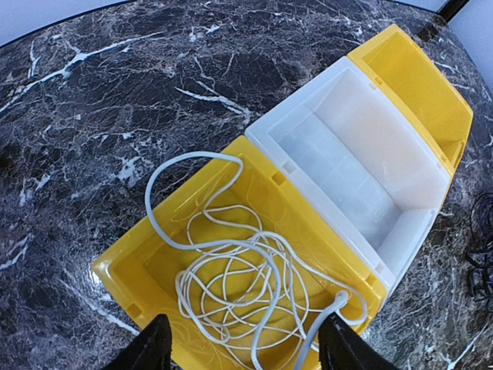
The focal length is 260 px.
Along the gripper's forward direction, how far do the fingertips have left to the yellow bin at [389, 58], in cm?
Looks like 23.4 cm.
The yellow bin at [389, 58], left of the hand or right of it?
Going by the photo, right.
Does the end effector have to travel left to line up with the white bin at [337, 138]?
no
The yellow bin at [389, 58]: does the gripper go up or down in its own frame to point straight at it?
Move the gripper up.
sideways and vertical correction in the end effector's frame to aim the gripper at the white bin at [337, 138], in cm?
Go 9.7 cm right and 2.7 cm up.
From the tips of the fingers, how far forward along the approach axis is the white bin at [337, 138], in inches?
About 7.6 in, forward only.
